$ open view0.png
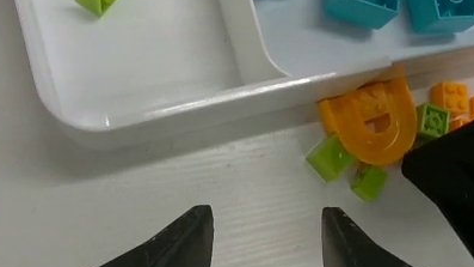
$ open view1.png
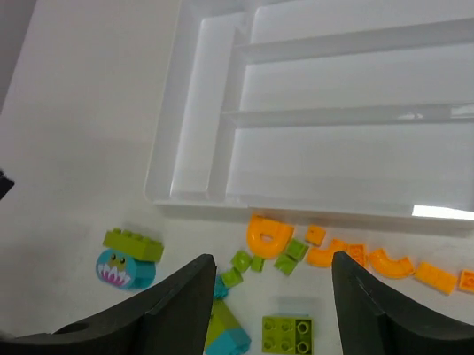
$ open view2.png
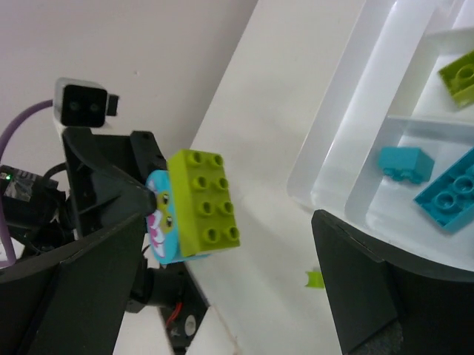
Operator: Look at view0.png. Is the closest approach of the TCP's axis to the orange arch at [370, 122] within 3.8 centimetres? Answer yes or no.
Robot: No
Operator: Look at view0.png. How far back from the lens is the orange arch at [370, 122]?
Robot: It's about 23.3 centimetres away.
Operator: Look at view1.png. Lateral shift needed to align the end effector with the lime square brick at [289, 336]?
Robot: It comes to 0.9 centimetres right.
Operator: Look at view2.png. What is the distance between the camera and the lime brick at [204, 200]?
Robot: 17.4 centimetres, roughly.
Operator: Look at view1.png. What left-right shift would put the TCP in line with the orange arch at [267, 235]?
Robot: Roughly 1.2 centimetres left for the orange arch at [267, 235].
